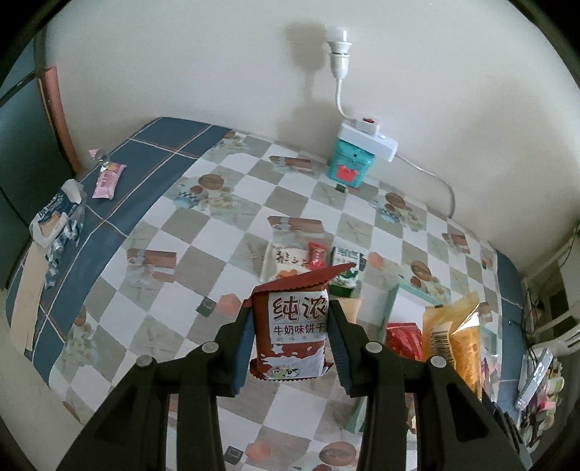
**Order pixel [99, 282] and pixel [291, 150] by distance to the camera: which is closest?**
Pixel [99, 282]

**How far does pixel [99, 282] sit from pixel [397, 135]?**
60.9 cm

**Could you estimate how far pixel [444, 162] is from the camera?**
37.5 cm

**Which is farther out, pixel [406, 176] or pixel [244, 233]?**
Pixel [406, 176]

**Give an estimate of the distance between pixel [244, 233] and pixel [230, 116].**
34.4 cm

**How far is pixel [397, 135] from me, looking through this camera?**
38.0 cm

